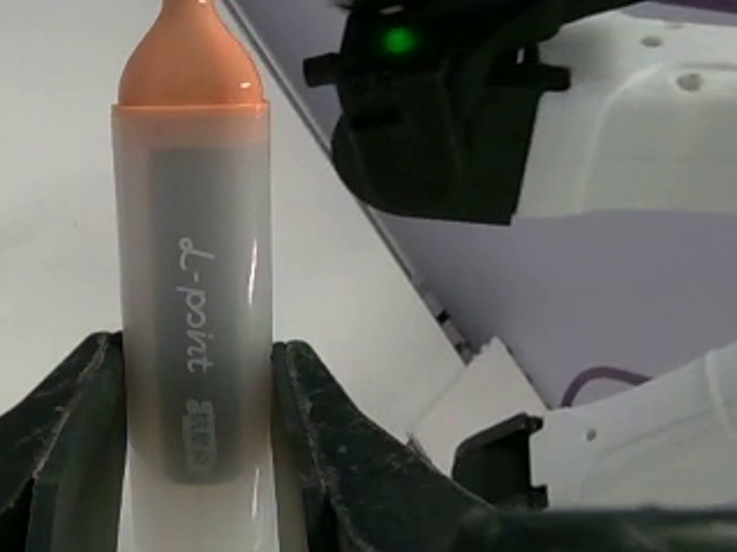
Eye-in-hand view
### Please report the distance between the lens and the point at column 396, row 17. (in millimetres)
287 mm

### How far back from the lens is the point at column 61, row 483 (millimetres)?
89 mm

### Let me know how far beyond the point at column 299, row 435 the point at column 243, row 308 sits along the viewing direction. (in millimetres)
36 mm

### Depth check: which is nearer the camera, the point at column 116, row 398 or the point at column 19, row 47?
the point at column 116, row 398

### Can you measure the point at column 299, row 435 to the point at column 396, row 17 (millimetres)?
210 mm

